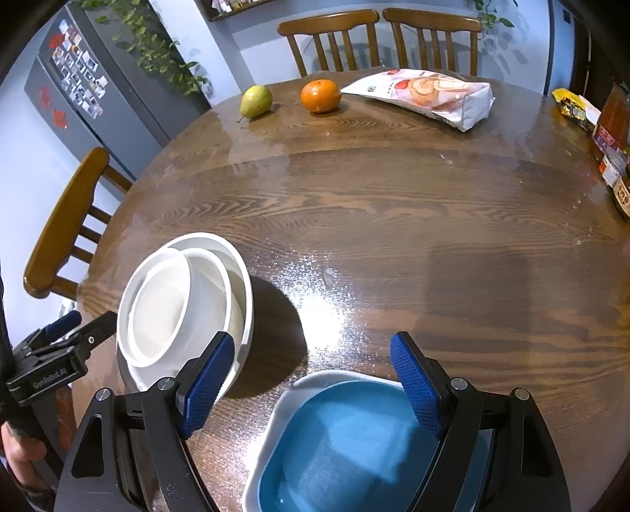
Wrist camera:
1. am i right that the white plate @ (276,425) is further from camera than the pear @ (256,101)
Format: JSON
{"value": false}
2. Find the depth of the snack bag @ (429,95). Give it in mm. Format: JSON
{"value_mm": 219}
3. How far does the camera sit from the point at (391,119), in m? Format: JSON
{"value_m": 0.275}
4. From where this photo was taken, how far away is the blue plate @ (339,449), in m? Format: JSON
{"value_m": 0.121}
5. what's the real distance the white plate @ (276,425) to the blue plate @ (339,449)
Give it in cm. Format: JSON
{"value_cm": 4.3}
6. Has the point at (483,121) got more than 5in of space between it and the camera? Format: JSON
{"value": true}
